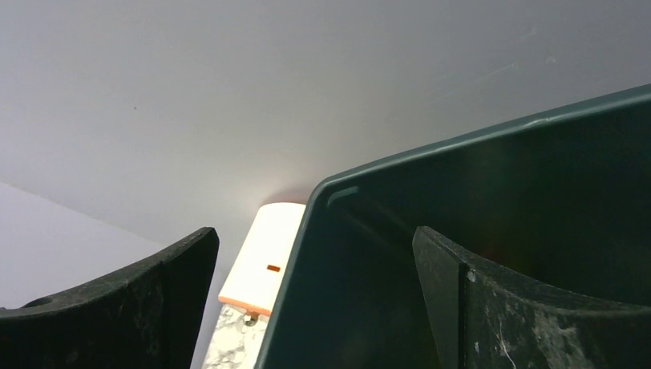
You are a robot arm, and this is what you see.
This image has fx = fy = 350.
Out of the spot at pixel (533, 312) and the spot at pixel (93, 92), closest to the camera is the spot at pixel (533, 312).
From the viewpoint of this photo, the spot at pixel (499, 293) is 0.076 meters away.
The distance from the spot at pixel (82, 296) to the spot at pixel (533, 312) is 0.094 meters.
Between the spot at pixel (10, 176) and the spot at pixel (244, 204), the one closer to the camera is the spot at pixel (244, 204).
